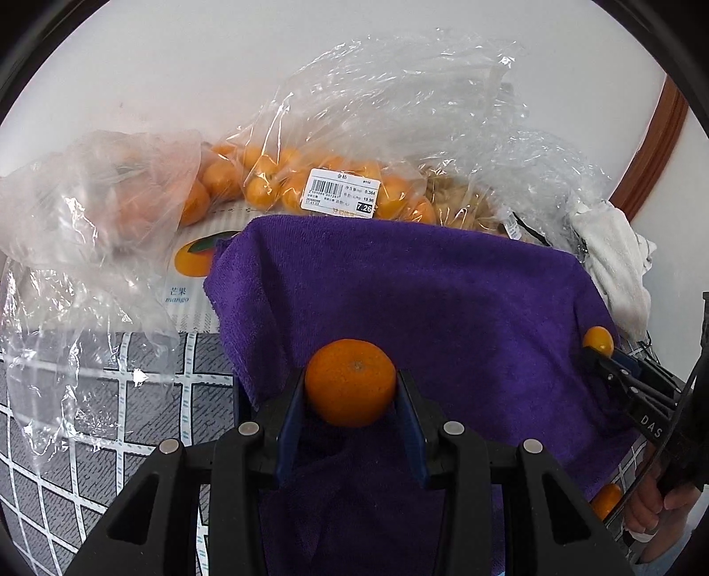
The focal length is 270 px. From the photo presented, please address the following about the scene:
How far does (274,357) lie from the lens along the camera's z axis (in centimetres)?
12.0

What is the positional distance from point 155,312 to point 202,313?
0.100 feet

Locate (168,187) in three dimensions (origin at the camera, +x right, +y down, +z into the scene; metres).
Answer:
(-0.119, -0.079, 0.137)

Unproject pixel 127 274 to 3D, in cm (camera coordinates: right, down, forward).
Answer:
(-13.1, -2.0, 12.0)

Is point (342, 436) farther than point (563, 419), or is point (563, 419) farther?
point (563, 419)

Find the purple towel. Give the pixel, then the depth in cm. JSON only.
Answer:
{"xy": [420, 293], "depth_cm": 18.3}

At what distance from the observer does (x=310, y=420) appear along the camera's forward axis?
0.378ft

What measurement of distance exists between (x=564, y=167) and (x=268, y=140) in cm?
34.8

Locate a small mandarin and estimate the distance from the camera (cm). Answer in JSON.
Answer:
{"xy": [350, 382], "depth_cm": 10.3}

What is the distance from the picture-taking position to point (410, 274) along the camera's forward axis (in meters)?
0.184

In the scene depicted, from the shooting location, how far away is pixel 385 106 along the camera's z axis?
20.2 cm

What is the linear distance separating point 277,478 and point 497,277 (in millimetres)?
218

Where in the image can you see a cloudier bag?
(102, 191)

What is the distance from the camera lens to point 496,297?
20.0cm

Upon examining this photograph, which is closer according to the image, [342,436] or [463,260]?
[342,436]

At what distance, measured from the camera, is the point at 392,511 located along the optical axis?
0.103 meters

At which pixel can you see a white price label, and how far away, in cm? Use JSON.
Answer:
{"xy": [341, 193], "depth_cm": 20.0}

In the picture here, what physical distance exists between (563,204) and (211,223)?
1.435 feet

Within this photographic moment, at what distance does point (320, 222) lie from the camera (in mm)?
154

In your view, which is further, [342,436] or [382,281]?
[382,281]

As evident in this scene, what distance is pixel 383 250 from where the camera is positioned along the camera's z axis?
0.564ft
